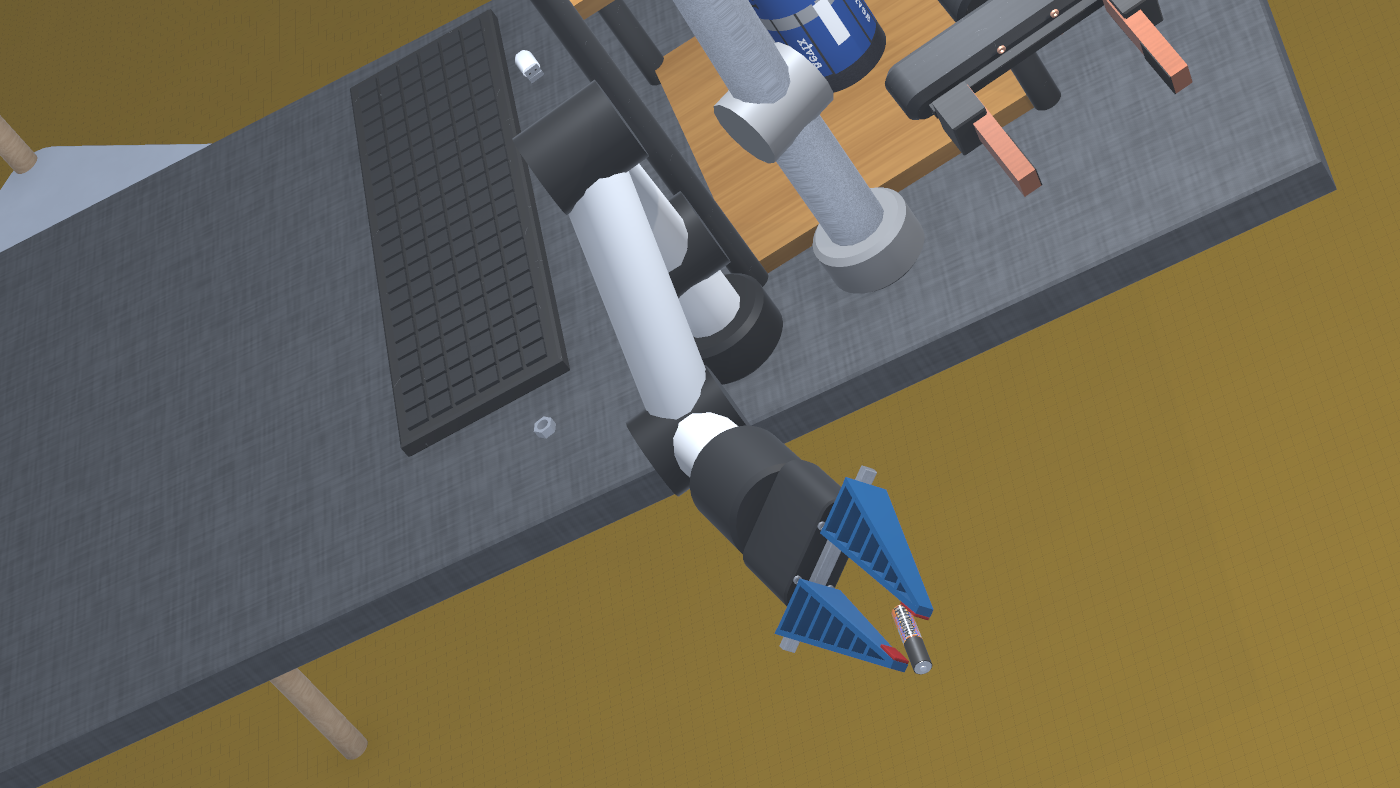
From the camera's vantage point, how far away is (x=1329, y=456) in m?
2.99

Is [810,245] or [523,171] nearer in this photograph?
[810,245]

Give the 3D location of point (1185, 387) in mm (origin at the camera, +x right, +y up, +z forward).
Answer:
(452, 6, 3132)

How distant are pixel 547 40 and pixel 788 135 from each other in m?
0.51

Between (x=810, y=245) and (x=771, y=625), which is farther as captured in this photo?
(x=771, y=625)

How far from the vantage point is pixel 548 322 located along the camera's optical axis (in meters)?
2.31

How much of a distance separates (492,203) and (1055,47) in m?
0.44

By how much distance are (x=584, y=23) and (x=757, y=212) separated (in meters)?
0.24

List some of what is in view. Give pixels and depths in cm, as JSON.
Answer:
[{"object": "battery", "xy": [912, 640], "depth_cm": 178.8}, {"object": "keyboard", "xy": [455, 235], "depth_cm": 242.9}]

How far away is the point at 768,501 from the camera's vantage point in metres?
1.93

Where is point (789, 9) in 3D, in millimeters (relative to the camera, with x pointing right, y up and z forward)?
(60, 259, 2269)

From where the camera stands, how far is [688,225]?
2132 mm

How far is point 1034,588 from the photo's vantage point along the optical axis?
3.06 metres

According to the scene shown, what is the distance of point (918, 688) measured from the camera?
3055 millimetres

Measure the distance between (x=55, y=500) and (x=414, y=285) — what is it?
32.5 cm

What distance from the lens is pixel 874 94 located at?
229.8cm

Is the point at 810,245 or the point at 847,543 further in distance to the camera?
the point at 810,245

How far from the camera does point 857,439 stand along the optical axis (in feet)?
10.86
